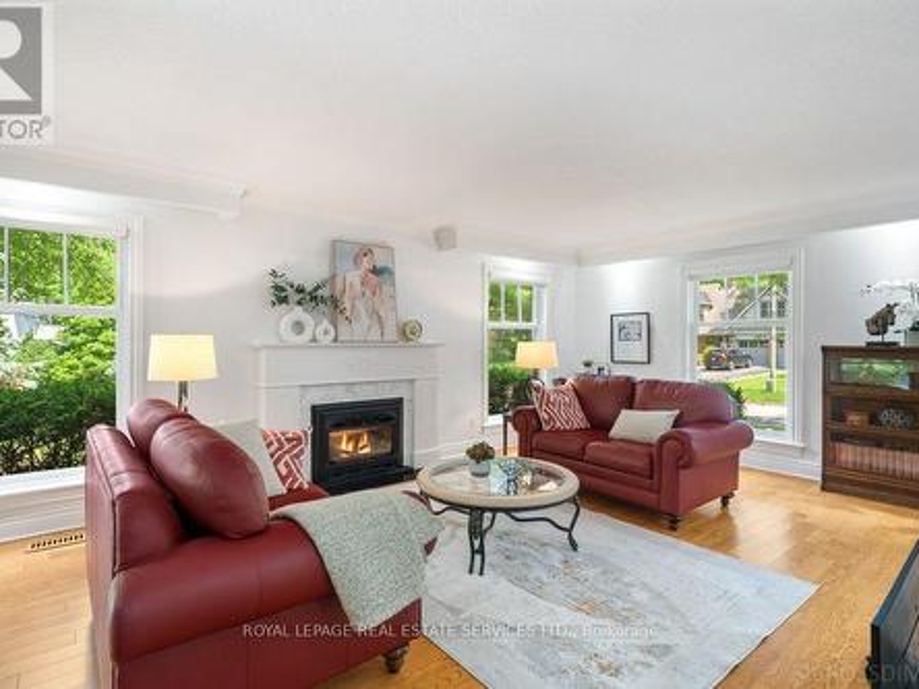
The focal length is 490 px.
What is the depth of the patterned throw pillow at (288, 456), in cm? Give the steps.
Edge pixels: (285, 430), (286, 490)
Real span ≈ 34.1 cm
Span in the image = √((286 − 285)² + (490 − 430)²) = 60 px
Depth = focal length × real span ÷ span in the image = 490 × 34.1 ÷ 60 = 278.5 cm
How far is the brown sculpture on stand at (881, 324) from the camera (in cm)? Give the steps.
Edge pixels: (887, 303), (887, 346)
Real span ≈ 34.8 cm
Span in the image = 346 − 303 = 43 px
Depth = focal length × real span ÷ span in the image = 490 × 34.8 ÷ 43 = 396.6 cm
